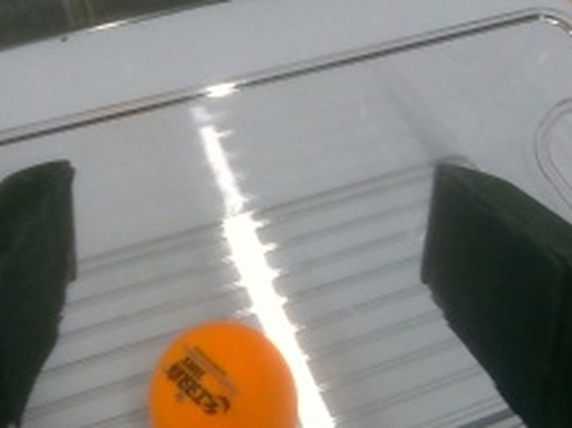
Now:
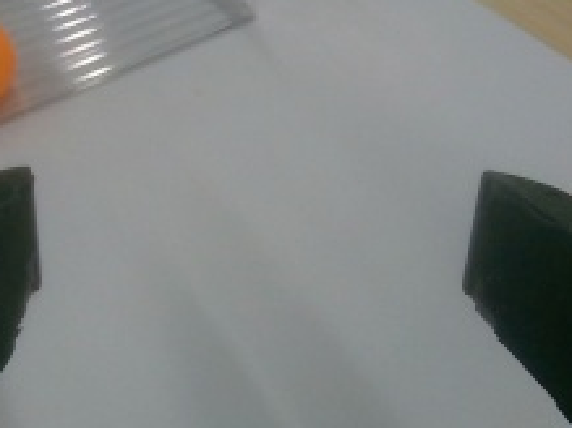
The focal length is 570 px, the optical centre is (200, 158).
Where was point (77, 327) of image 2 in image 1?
out of view
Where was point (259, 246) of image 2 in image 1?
out of view
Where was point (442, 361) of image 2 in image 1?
out of view
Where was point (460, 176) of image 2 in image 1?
out of view
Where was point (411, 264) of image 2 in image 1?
out of view
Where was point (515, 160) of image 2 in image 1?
out of view
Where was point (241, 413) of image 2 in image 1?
out of view
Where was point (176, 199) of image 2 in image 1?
out of view
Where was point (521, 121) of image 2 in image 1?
out of view
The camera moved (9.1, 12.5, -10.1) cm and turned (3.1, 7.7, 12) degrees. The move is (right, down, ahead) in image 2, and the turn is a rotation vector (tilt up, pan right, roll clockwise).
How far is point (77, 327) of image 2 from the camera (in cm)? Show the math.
Same point in image 1: out of view, so can't triangulate
Depth ~ 19.5 cm
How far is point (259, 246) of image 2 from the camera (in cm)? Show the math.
Same point in image 1: out of view, so can't triangulate
Depth ~ 21.4 cm
